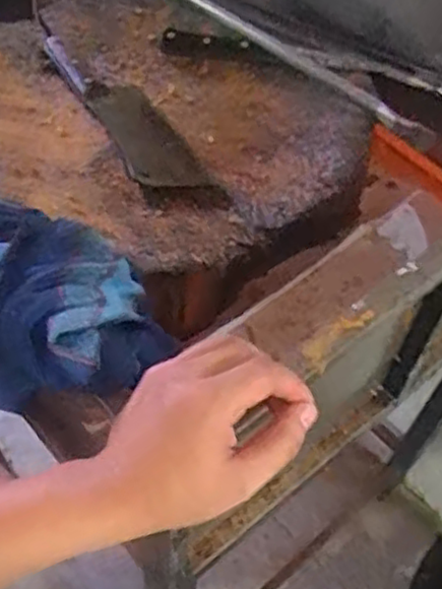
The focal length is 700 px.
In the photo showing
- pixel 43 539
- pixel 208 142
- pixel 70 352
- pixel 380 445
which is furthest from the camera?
pixel 380 445

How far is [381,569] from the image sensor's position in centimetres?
142.3

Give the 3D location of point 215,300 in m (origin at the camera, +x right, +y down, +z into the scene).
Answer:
(-0.006, 0.006, 0.771)

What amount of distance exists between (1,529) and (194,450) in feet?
0.372

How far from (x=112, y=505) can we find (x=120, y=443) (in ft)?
0.112

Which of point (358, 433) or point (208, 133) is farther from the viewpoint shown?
point (208, 133)

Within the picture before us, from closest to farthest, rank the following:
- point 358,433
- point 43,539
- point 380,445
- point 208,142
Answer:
point 43,539
point 358,433
point 208,142
point 380,445

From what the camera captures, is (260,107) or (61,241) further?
(260,107)

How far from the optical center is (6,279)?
46.3 centimetres

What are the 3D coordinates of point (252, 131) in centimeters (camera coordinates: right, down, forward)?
(3.8, -20.3, 89.2)

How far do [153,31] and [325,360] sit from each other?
67.5 cm

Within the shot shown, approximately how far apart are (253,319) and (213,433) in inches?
17.41

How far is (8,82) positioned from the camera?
913 mm

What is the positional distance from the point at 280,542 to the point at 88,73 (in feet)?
3.128

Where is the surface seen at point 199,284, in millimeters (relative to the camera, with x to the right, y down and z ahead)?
(-23, -10, 738)

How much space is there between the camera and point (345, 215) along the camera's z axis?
3.002ft

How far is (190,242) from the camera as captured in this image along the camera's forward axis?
755 millimetres

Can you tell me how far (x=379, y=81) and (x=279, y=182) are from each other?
0.210 meters

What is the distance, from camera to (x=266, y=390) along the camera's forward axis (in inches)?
15.37

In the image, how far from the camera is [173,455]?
0.373 metres

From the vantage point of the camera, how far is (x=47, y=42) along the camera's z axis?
3.092ft

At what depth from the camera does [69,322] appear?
434 mm

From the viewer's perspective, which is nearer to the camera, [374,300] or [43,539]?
[43,539]
